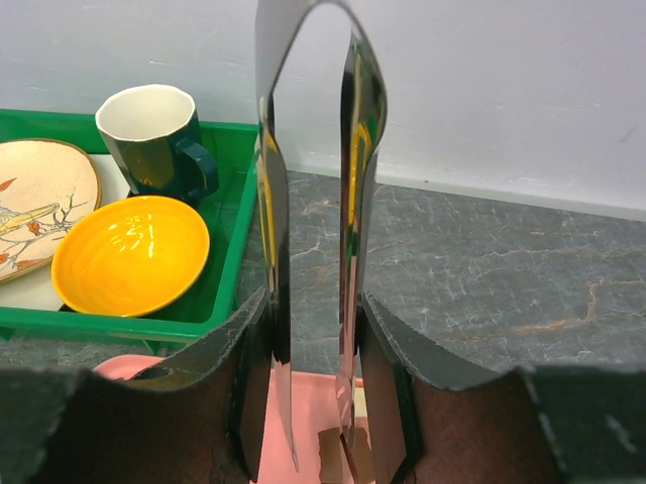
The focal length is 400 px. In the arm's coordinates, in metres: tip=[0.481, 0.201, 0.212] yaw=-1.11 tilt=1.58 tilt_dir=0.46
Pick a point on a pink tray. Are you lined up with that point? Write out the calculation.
Pink tray: pixel (315, 403)
Where the gripper would land if it went straight down: (310, 436)
Offset right in the picture ≈ 0.004 m
Offset up in the picture ≈ 0.023 m
Picture right, in the arm's axes = (cos(yaw), sin(yaw)) = (cos(-1.11), sin(-1.11)) = (0.445, -0.896)
Picture up, in the arm's axes = (-sin(yaw), cos(yaw)) = (0.896, 0.445)
Move = offset right · picture right + offset up · picture up = 0.004 · (0.445, -0.896) + 0.023 · (0.896, 0.445) = (0.022, 0.007) m
Goal = tip + move = (0.481, 0.201) + (0.022, 0.007) = (0.503, 0.208) m
Distance to move = √(0.022² + 0.007²) = 0.023 m
Lined up (within 0.02 m)? 0.023 ≥ 0.02, so no
